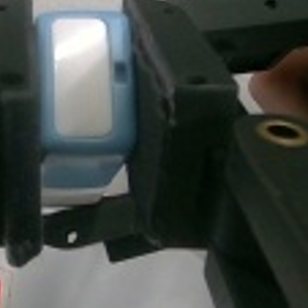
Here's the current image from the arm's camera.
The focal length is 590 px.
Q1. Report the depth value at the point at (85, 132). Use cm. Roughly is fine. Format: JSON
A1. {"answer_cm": 10}

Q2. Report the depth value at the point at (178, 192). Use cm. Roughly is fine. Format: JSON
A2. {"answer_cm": 9}

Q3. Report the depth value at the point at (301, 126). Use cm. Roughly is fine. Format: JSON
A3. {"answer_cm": 9}

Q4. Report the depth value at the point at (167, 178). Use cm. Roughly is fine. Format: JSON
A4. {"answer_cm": 9}

